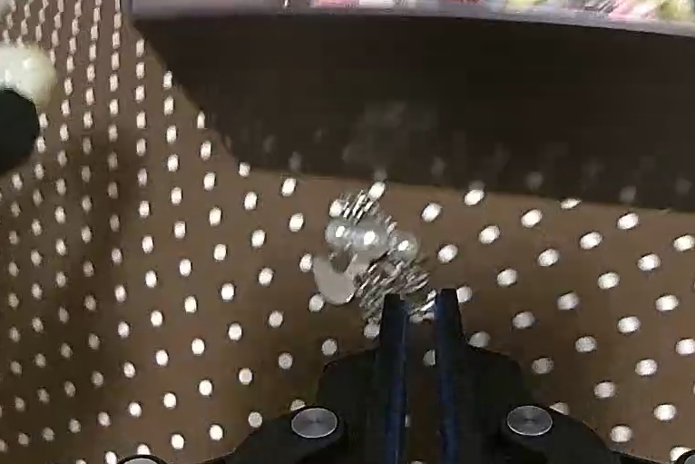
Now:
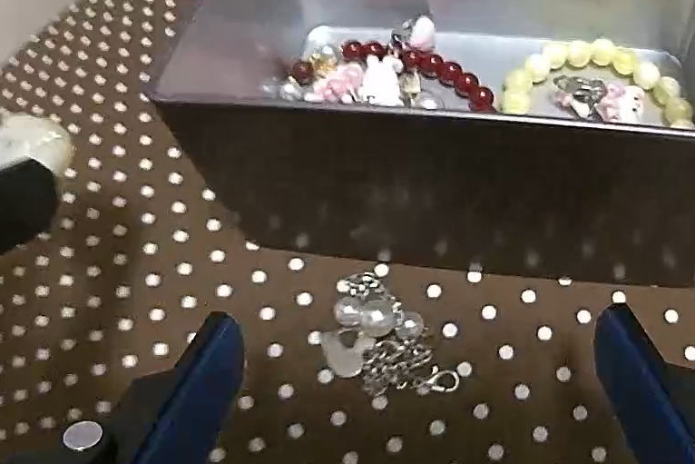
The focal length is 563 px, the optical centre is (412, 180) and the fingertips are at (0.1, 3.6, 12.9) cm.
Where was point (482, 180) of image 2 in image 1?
[478, 89]
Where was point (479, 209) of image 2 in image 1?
[477, 123]
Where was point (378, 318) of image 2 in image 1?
[371, 240]
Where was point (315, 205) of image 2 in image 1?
[306, 123]
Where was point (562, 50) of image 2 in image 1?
out of view
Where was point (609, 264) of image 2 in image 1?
[617, 186]
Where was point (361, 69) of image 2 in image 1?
out of view
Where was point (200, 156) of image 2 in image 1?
[186, 75]
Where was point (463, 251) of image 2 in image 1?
[461, 170]
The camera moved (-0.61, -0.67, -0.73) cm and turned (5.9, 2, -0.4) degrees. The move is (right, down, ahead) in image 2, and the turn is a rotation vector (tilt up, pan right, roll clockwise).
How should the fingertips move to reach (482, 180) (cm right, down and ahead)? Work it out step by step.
Same point in image 1: (478, 89)
Lens distortion: small
Corrected for the turn = (478, 89) rotated by (-5.9, -2, 0.4) degrees = (458, 148)
Parallax in y = 148 - 180 = -32 px
Pixels from centre = 148 - 180 = -32 px
Depth = (focal length * move down - pixels from centre * move ahead) / parallax = (563 * (-0.67) - (-32) * (-0.73)) / (-32) = (-377.21 - 23.36) / (-32) = -400.57 / (-32) = 12.5 cm
Right of the camera = (x - centre x) * depth / focal length = (482 - 412) * 12.5 / 563 = 1.6 cm
Down from the camera = (y - centre y) * depth / focal length = (180 - 180) * 12.5 / 563 = 0.0 cm
From the fingertips = (right, down, depth) - fingertips = (1.6, 0.0, 12.5) - (0.1, 3.6, 12.9) = (1.5, -3.6, -0.4) cm
Between the fingers? no
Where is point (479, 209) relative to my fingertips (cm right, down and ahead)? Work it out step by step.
Same point in image 1: (477, 123)
Lens distortion: small
Corrected for the turn = (477, 123) rotated by (-5.9, -2, 0.4) degrees = (457, 182)
Parallax in y = 182 - 209 = -27 px
Pixels from centre = 182 - 180 = 2 px
Depth = (focal length * move down - pixels from centre * move ahead) / parallax = (563 * (-0.67) - 2 * (-0.73)) / (-27) = (-377.21 - (-1.46)) / (-27) = -375.75 / (-27) = 13.9 cm
Right of the camera = (x - centre x) * depth / focal length = (479 - 412) * 13.9 / 563 = 1.7 cm
Down from the camera = (y - centre y) * depth / focal length = (209 - 180) * 13.9 / 563 = 0.7 cm
From the fingertips = (right, down, depth) - fingertips = (1.7, 0.7, 13.9) - (0.1, 3.6, 12.9) = (1.6, -2.9, 1.0) cm
Between the fingers? no
